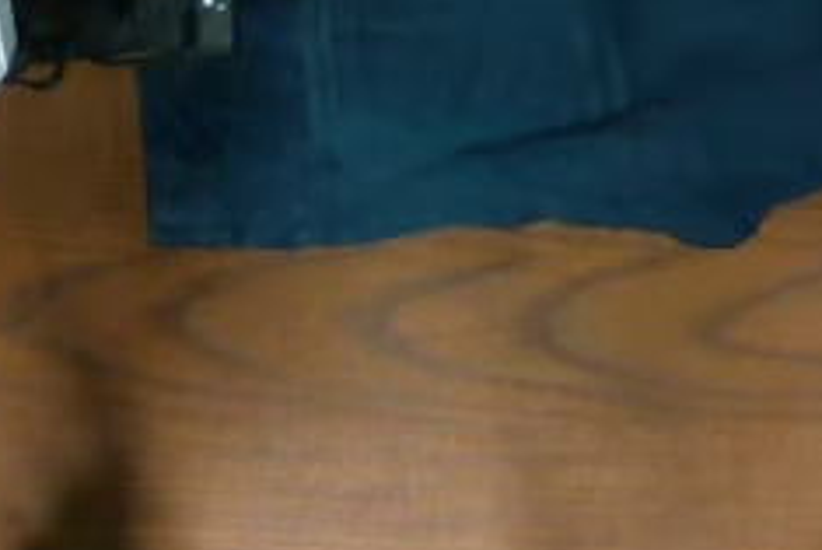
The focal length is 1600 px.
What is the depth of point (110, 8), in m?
0.723
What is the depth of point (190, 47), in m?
0.751
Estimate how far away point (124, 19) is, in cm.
74.2
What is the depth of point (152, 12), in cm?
74.4
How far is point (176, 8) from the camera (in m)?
0.742
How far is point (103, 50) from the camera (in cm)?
74.7
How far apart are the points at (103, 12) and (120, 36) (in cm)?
2.9
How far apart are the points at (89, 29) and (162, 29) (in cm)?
3.6
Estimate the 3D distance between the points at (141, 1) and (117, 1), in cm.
2.0
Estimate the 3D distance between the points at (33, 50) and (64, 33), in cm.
5.3
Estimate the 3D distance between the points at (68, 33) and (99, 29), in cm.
2.1
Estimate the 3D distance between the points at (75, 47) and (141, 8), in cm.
3.6
